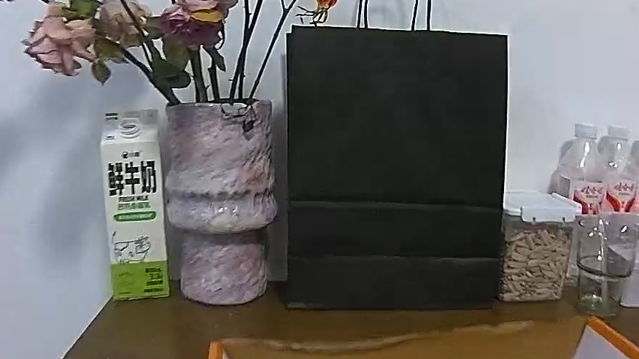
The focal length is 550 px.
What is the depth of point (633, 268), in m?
0.594
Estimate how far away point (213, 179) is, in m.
0.610
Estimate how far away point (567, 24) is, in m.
0.635
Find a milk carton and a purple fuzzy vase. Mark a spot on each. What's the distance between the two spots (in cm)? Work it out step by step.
Milk carton: pixel (130, 149), depth ≈ 63.6 cm
Purple fuzzy vase: pixel (219, 185), depth ≈ 61.2 cm
Gap across the image ≈ 12.1 cm
Depth gap = 63.6 - 61.2 = 2.4 cm
Distance = √(gap across the image² + depth gap²) = √(12.1² + 2.4²) = 12.3 cm
